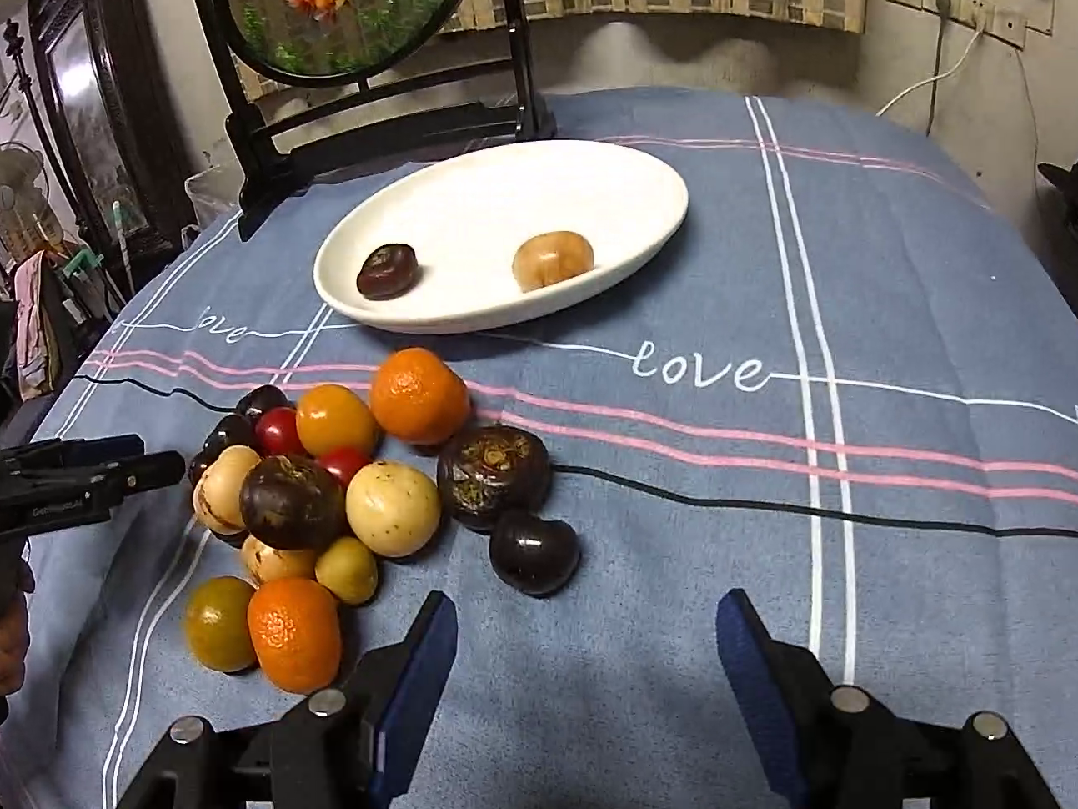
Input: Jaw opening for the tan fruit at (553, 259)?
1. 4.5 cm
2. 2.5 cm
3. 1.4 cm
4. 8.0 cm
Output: 1
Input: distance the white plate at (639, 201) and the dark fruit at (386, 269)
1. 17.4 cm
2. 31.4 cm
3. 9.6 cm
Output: 1
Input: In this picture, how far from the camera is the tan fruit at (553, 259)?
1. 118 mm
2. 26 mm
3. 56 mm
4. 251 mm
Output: 4
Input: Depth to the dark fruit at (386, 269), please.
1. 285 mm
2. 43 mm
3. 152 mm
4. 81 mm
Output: 1
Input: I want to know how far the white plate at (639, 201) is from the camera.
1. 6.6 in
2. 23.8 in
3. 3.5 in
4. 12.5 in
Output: 4
